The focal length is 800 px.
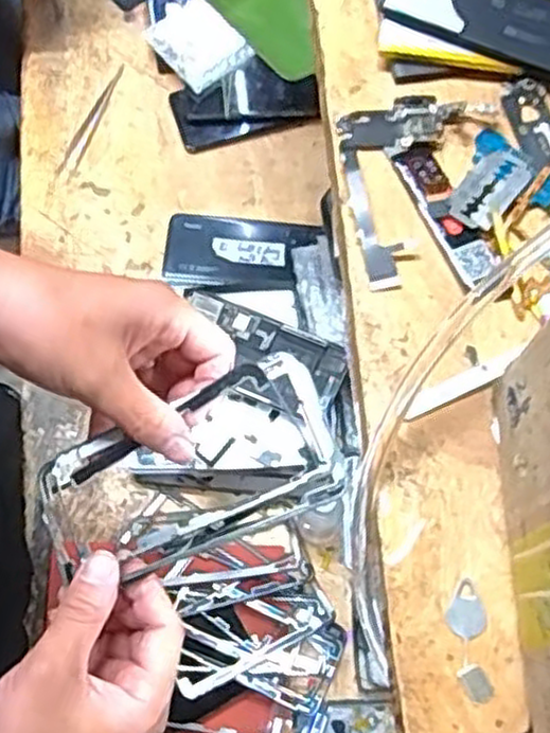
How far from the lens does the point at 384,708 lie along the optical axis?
631mm

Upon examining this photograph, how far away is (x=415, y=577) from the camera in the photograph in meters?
0.291

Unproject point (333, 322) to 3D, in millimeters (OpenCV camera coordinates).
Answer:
(50, -37, 711)

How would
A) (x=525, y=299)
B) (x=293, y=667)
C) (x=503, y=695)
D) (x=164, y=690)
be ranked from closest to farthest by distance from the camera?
(x=503, y=695) → (x=525, y=299) → (x=164, y=690) → (x=293, y=667)

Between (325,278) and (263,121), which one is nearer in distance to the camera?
(325,278)

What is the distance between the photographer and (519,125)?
368mm

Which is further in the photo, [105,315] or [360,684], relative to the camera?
[360,684]

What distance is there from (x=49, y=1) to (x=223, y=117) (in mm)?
243

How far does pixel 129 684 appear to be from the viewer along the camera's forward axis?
1.208 ft

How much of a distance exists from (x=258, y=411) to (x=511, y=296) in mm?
375

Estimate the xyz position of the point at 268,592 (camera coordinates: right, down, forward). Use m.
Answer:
(-0.005, 0.190, 0.653)

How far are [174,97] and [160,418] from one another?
0.561 m

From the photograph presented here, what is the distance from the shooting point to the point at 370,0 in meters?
0.392

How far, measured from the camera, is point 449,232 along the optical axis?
34.5cm

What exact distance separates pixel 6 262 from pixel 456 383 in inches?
8.28

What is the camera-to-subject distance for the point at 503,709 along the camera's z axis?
27.3cm

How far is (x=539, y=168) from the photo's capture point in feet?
1.167

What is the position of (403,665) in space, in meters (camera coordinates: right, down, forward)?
(0.046, 0.106, 0.277)

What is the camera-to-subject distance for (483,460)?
0.309 metres

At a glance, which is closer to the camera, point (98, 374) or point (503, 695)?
point (503, 695)

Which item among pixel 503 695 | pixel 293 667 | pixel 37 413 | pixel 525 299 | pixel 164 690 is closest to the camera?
pixel 503 695

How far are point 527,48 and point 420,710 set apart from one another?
0.925 feet

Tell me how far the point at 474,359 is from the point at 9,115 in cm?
90.7
